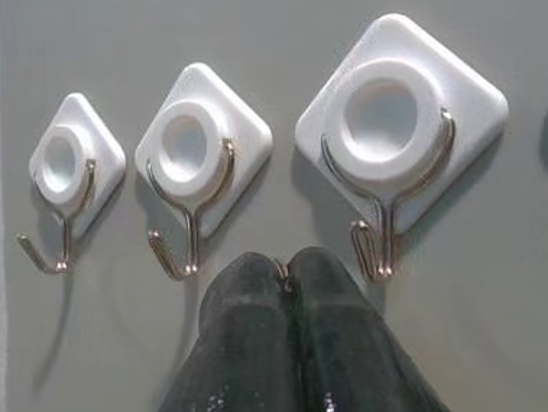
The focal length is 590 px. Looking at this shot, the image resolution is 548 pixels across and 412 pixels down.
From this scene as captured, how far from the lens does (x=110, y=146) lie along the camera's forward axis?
7.79 inches

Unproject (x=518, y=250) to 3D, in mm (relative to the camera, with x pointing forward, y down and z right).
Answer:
(124, 10, 51)

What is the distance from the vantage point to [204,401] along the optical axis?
0.198 feet

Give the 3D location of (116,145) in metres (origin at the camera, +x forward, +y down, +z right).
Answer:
(0.198, -0.021, -0.054)

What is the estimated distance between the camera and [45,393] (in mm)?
216

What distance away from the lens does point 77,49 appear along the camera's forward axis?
0.208m

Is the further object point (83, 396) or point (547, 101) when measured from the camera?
point (83, 396)

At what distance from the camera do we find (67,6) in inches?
8.38

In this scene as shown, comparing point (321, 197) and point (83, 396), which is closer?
point (321, 197)

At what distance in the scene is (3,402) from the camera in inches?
9.13

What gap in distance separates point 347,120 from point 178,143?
0.057 metres

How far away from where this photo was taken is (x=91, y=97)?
0.206 m

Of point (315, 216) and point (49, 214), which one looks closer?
point (315, 216)

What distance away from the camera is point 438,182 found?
0.133 m

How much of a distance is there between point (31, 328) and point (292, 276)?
173 millimetres

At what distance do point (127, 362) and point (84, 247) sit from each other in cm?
4.4

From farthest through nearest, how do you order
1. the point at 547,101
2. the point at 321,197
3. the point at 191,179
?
the point at 191,179 > the point at 321,197 > the point at 547,101

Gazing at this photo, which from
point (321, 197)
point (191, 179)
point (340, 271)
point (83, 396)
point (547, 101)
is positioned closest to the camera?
point (340, 271)

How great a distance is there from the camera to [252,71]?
165mm

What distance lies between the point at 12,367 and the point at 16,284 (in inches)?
1.38

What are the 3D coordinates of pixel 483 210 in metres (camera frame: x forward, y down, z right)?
(0.129, 0.001, 0.045)
